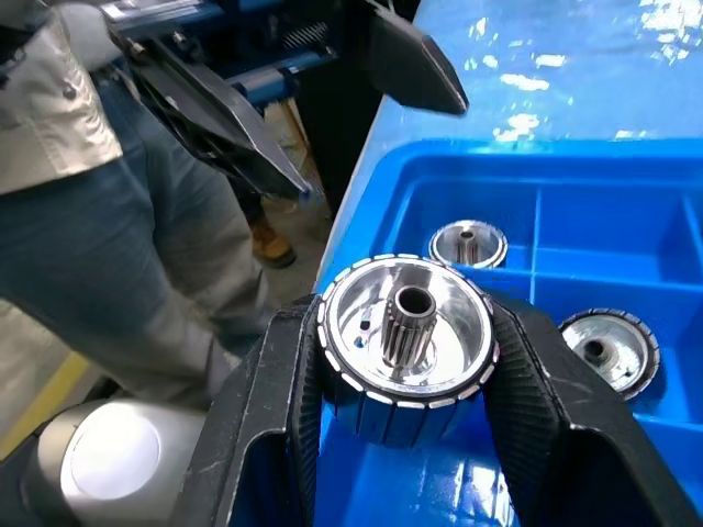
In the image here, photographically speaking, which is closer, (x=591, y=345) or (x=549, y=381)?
(x=549, y=381)

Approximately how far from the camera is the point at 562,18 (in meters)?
0.453

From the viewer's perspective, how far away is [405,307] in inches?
3.26

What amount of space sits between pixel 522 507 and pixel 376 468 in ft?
0.339

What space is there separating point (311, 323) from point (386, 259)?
0.069 feet

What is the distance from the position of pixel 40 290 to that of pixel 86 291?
4.3 centimetres

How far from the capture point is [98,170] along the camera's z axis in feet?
1.430

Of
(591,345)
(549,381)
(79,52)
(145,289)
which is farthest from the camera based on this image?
(145,289)

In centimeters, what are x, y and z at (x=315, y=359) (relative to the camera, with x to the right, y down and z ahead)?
(-0.5, 1.8, 8.0)

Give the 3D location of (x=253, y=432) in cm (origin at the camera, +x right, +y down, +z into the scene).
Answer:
(-1.2, 2.3, 6.0)

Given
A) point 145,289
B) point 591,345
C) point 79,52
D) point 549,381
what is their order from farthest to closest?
point 145,289 > point 79,52 > point 591,345 > point 549,381

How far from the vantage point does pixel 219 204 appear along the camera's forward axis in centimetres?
65.8

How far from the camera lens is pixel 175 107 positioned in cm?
12.1

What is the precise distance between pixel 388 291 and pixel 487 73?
37.0 cm

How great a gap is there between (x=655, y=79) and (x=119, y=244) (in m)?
0.535

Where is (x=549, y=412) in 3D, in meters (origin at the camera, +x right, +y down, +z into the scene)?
(0.030, 0.021, 0.061)

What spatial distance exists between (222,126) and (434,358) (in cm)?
8.2

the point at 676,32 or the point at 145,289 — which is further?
the point at 145,289

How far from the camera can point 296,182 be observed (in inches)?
4.08

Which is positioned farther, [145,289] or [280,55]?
[145,289]

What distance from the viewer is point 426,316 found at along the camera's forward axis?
0.075 metres

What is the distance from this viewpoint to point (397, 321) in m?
0.077

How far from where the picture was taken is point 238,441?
0.059 metres
